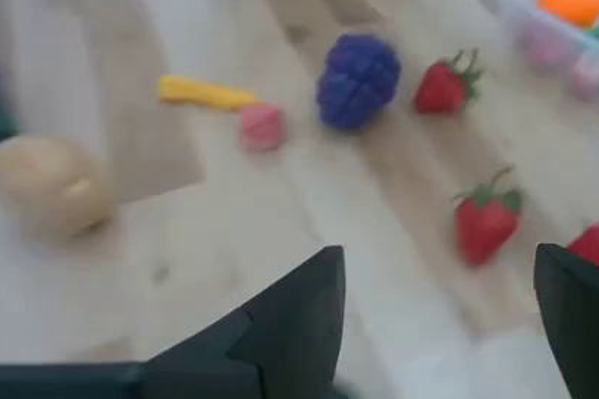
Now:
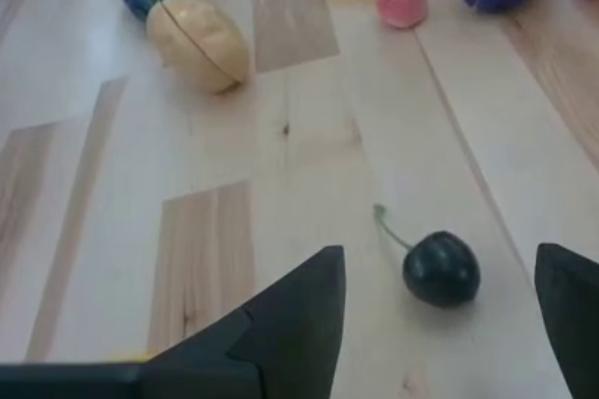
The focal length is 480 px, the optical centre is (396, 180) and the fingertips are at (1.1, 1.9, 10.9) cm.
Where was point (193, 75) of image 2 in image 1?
[50, 222]
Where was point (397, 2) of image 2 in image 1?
[260, 130]
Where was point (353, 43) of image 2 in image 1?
[217, 165]
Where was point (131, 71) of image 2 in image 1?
out of view
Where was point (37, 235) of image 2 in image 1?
out of view
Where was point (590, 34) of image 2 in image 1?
[426, 153]
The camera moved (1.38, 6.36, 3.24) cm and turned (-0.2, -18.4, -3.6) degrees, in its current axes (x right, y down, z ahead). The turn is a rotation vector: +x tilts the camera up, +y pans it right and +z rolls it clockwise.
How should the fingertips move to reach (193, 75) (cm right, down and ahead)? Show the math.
In image 1: (50, 222)
Lens distortion: small
Corrected for the turn = (50, 222) rotated by (0.2, 18.4, 3.6) degrees = (244, 200)
Shift in y = 200 - 75 = 125 px
Pixels from centre = 200 - 180 = 20 px
Depth = (focal length * move down - pixels from centre * move ahead) / shift = (480 * 6.36 - 20 * 3.24) / 125 = (3052.8 - 64.8) / 125 = 2988 / 125 = 23.9 cm
Right of the camera = (x - centre x) * depth / focal length = (193 - 396) * 23.9 / 480 = -10.1 cm
Down from the camera = (y - centre y) * depth / focal length = (75 - 180) * 23.9 / 480 = -5.2 cm
Offset = (right, down, depth) - fingertips = (-10.1, -5.2, 23.9) - (1.1, 1.9, 10.9) = (-11.2, -7.1, 13.0) cm
Between the fingers? no
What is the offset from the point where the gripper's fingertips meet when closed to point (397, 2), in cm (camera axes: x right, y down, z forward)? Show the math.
In image 1: (260, 130)
Lens distortion: small
Corrected for the turn = (260, 130) rotated by (0.2, 18.4, 3.6) degrees = (421, 127)
Shift in y = 127 - 2 = 125 px
Pixels from centre = 127 - 180 = -53 px
Depth = (focal length * move down - pixels from centre * move ahead) / shift = (480 * 6.36 - (-53) * 3.24) / 125 = (3052.8 - (-171.72)) / 125 = 3224.52 / 125 = 25.8 cm
Right of the camera = (x - centre x) * depth / focal length = (397 - 396) * 25.8 / 480 = 0.1 cm
Down from the camera = (y - centre y) * depth / focal length = (2 - 180) * 25.8 / 480 = -9.6 cm
Offset = (right, down, depth) - fingertips = (0.1, -9.6, 25.8) - (1.1, 1.9, 10.9) = (-1.0, -11.5, 14.9) cm
Between the fingers? no
